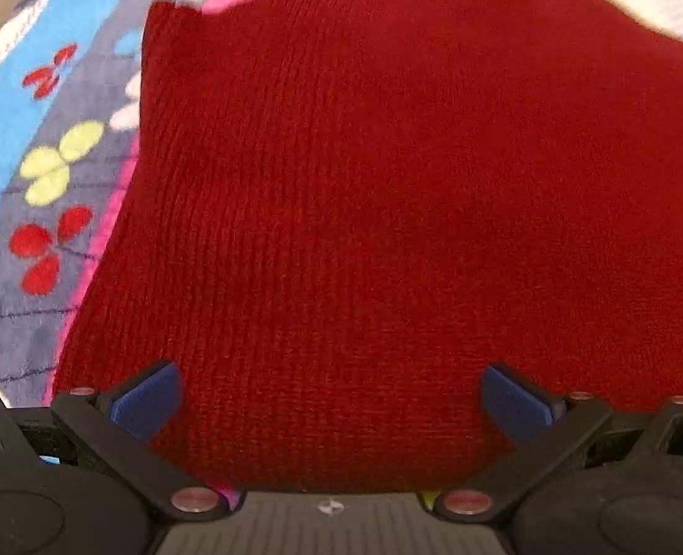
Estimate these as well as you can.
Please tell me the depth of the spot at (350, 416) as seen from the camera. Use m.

0.155 m

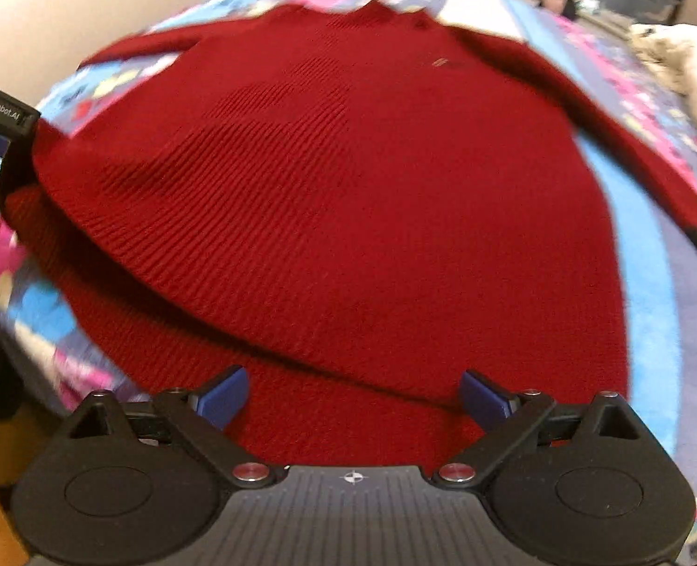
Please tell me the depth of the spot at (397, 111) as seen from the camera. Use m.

0.274 m

